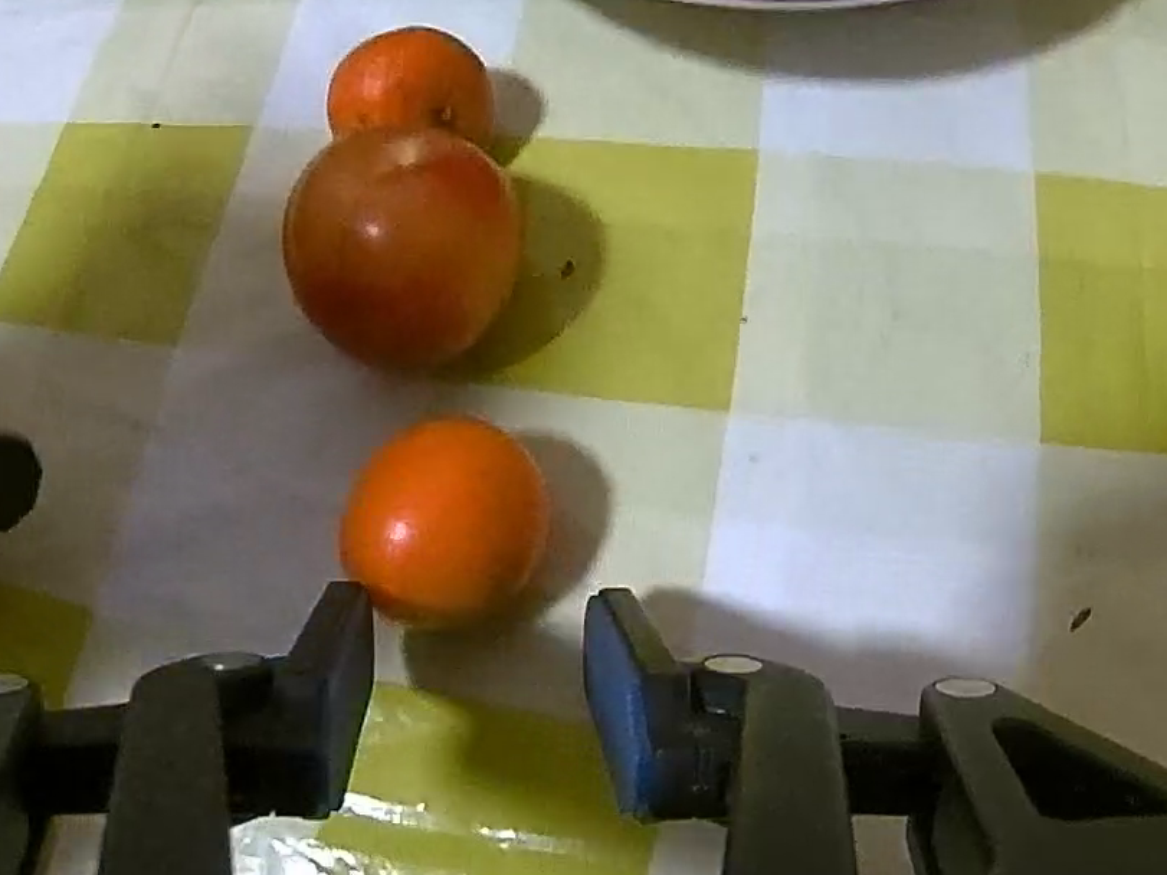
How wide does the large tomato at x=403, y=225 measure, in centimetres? 4.2 cm
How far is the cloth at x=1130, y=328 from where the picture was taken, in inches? 6.7 in
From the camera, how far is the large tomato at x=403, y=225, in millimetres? 175 mm
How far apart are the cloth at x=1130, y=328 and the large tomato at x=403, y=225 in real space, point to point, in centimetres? 13.4 cm
